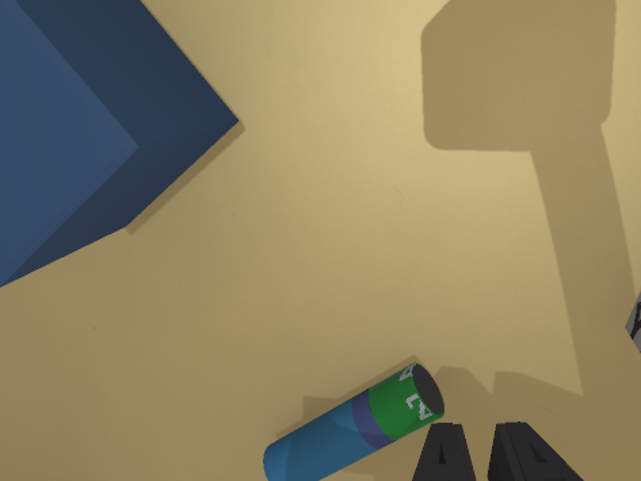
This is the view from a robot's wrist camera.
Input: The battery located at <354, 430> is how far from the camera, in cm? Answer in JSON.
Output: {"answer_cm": 13.1}
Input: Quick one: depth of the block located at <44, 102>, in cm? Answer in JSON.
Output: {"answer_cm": 8.9}
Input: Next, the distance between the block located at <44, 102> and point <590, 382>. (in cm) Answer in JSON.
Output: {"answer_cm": 13.0}
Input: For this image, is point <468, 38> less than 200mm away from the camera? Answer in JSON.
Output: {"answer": true}
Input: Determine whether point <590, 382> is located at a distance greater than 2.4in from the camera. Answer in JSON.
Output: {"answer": true}
